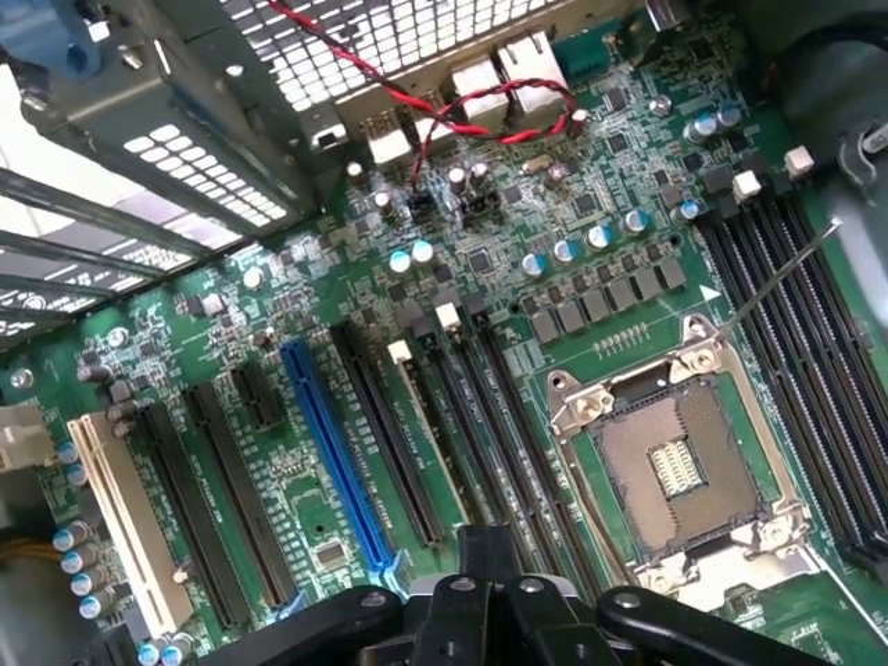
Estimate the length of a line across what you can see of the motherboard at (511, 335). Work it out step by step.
Actual size ≈ 32.0 cm
Endpoints: (45, 335), (869, 335)
Apparent size = 869 - 45 = 824 px
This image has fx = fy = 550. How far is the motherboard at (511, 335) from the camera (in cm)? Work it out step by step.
Distance = focal length * actual size / apparent size = 550 * 32.0 / 824 = 21.4 cm
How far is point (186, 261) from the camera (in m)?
0.208
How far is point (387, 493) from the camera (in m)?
0.211
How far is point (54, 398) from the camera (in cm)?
21.4
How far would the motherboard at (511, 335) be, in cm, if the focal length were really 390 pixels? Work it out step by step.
Distance = focal length * actual size / apparent size = 390 * 32.0 / 824 = 15.1 cm
